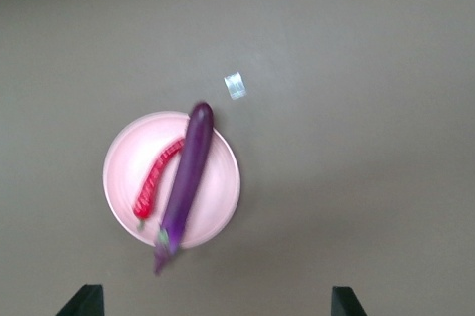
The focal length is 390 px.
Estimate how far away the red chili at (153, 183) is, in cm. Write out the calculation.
Real size: about 12.4 cm
Edges: (137, 218), (174, 140)
Size in the image = sqrt((174 - 137)^2 + (218 - 140)^2) = 86 px
Distance = focal length * real size / size in the image = 390 * 12.4 / 86 = 56.2 cm
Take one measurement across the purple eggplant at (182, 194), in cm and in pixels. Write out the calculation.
Real size: about 25.9 cm
Edges: (162, 268), (207, 104)
Size in the image = sqrt((207 - 162)^2 + (268 - 104)^2) = 170 px
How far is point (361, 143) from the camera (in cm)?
57.4
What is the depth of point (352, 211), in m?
0.581
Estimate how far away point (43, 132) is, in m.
0.586
